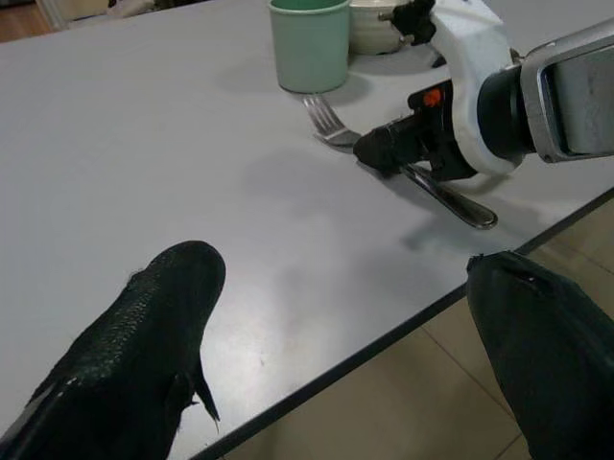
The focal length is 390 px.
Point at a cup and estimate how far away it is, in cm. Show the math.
Location: (309, 43)
Endpoints: (273, 46), (348, 46)
Size in the image = 348 - 273 = 75 px
True size: about 7.2 cm
Depth = focal length * true size / size in the image = 390 * 7.2 / 75 = 37.4 cm
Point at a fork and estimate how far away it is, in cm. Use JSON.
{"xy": [332, 122], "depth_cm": 35.0}
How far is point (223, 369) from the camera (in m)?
0.202
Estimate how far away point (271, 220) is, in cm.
27.4
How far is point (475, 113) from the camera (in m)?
0.193
